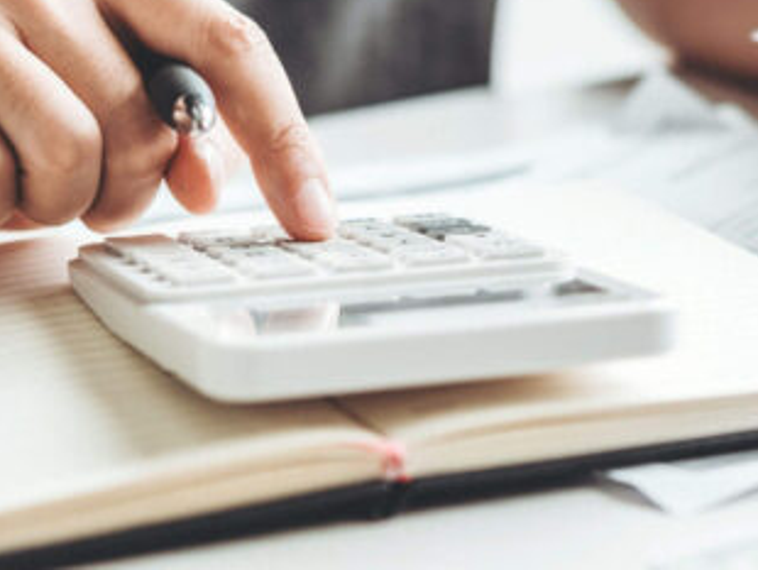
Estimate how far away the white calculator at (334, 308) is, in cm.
43.3
